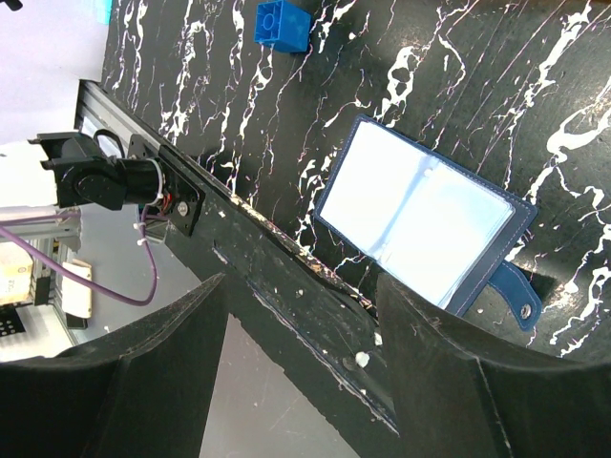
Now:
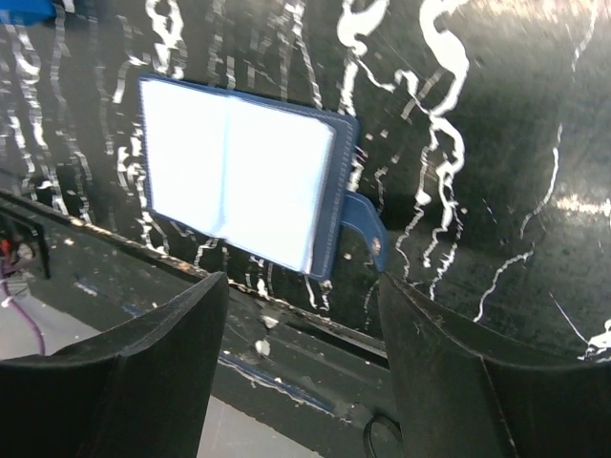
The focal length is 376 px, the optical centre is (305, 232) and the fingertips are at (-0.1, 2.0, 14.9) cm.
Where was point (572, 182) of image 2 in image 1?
out of view
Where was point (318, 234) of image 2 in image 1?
[463, 284]
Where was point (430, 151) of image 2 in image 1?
[592, 253]
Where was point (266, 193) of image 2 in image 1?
[432, 237]
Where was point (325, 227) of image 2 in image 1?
[472, 281]
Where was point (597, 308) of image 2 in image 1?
out of view
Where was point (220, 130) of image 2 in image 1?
[412, 177]
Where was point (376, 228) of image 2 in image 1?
[529, 297]
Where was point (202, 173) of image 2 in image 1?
[380, 204]
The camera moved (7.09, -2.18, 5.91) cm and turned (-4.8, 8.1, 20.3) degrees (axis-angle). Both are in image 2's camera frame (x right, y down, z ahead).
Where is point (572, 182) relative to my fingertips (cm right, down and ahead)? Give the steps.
Match in image 1: out of view, so can't triangulate
Depth ≈ 16.6 cm
Right of the camera = (x - centre x) × depth / focal length = (572 - 305) × 16.6 / 376 = 11.8 cm
Down from the camera = (y - centre y) × depth / focal length = (182 - 232) × 16.6 / 376 = -2.2 cm
From the fingertips = (right, down, depth) - fingertips = (11.8, -2.2, 16.6) - (-0.1, 2.0, 14.9) = (11.9, -4.2, 1.7) cm
If I closed now, would that point be between the fingertips? no
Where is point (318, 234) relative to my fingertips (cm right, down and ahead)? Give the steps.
Match in image 1: (463, 284)
Lens distortion: small
Corrected for the turn = (463, 284) rotated by (4.8, -8.1, -20.3) degrees = (407, 205)
Parallax in x = 407 - 318 = 89 px
Pixels from centre = 407 - 305 = 102 px
Depth = (focal length × move right - pixels from centre × move ahead) / parallax = (376 × 7.09 - 102 × 5.91) / 89 = (2665.84 - 602.82) / 89 = 2063.02 / 89 = 23.2 cm
Right of the camera = (x - centre x) × depth / focal length = (318 - 305) × 23.2 / 376 = 0.8 cm
Down from the camera = (y - centre y) × depth / focal length = (234 - 232) × 23.2 / 376 = 0.1 cm
From the fingertips = (right, down, depth) - fingertips = (0.8, 0.1, 23.2) - (-0.1, 2.0, 14.9) = (0.9, -1.9, 8.3) cm
If I closed now, would that point be between the fingertips? no
